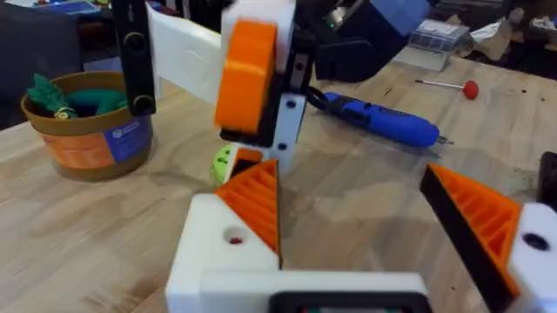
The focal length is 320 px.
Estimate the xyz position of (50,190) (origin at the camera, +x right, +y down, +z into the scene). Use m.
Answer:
(-0.282, 0.039, 0.396)

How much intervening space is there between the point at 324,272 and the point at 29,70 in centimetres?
135.1

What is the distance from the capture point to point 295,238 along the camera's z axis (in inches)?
13.96

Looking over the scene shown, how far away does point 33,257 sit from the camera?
1.053ft

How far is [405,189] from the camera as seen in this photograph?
425 millimetres

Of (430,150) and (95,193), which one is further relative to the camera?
(430,150)

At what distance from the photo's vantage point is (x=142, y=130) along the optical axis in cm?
41.2

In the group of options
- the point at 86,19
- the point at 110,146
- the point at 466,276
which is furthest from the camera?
the point at 86,19

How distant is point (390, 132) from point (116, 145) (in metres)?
0.396

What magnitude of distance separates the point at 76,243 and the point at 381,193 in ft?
1.195

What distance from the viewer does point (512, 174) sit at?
1.518 feet

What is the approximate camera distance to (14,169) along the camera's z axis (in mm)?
424

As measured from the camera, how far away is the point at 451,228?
0.552ft

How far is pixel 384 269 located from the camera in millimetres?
328

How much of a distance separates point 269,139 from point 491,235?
147 mm

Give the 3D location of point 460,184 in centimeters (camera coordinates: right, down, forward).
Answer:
(10.0, 1.4, 17.2)

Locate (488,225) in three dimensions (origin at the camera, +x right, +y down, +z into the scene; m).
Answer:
(0.104, 0.032, 0.154)

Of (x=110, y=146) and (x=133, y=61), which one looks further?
(x=110, y=146)

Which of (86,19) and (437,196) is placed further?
(86,19)

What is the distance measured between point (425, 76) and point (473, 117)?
18.5cm

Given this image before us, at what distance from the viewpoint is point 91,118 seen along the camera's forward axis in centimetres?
35.2

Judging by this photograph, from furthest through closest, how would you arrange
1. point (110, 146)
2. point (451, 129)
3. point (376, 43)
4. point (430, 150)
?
1. point (451, 129)
2. point (430, 150)
3. point (110, 146)
4. point (376, 43)

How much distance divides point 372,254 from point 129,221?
0.276 meters
